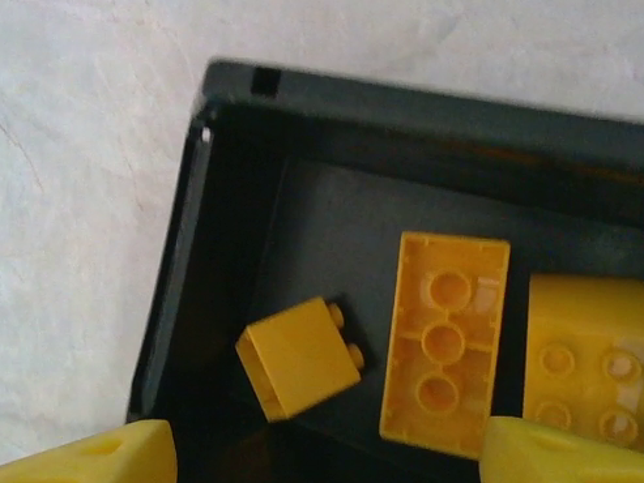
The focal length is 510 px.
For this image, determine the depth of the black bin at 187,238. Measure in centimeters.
Maybe 16.7 cm.

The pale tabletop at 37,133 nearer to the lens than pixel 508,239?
Nope

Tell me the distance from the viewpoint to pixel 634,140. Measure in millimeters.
The camera is 95 mm from pixel 634,140.

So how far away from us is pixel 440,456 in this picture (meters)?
The depth is 0.172 m.

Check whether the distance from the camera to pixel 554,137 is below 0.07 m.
Nope

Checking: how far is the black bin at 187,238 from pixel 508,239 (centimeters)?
Somewhere around 10.5 cm.

